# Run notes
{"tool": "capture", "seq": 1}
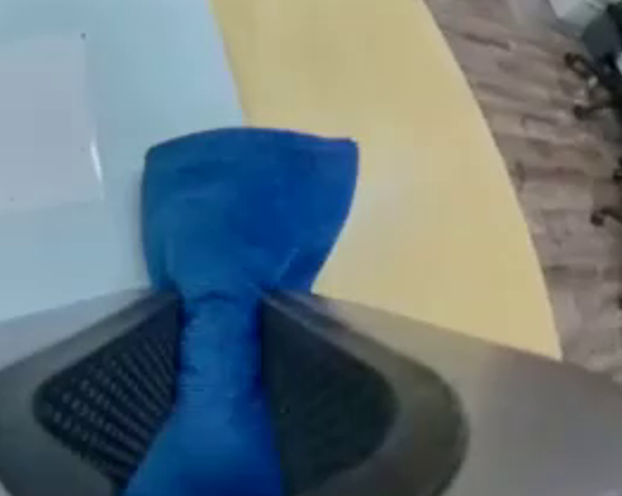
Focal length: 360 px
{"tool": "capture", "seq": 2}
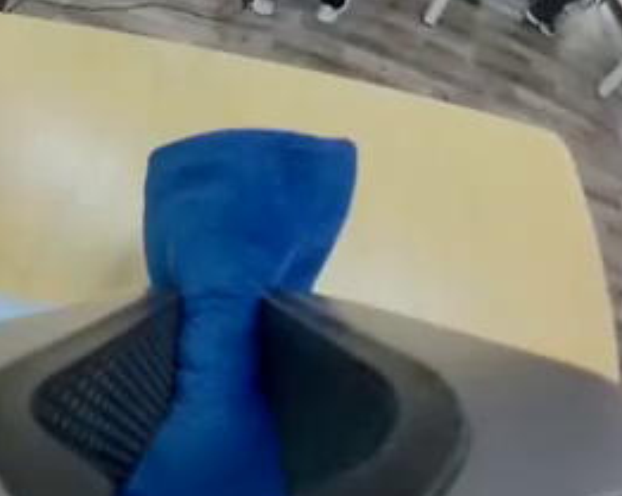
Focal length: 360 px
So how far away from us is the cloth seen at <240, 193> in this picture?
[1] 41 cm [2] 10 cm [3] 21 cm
2
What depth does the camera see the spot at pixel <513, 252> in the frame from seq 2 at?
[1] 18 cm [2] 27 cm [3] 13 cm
2
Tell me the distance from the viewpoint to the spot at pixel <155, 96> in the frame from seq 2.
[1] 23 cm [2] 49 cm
1
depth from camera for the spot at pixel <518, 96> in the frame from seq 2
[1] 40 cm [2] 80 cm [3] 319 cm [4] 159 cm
4
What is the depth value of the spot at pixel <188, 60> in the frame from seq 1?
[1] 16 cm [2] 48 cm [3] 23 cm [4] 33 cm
1
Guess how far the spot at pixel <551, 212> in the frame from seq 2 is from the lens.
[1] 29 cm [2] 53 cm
1
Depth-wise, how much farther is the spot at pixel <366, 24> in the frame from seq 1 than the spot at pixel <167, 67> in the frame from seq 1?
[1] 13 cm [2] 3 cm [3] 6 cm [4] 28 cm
1
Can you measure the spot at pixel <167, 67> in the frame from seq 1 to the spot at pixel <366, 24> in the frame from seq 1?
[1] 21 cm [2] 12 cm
1
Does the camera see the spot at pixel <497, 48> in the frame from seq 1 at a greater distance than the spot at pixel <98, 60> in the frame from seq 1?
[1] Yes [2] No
1
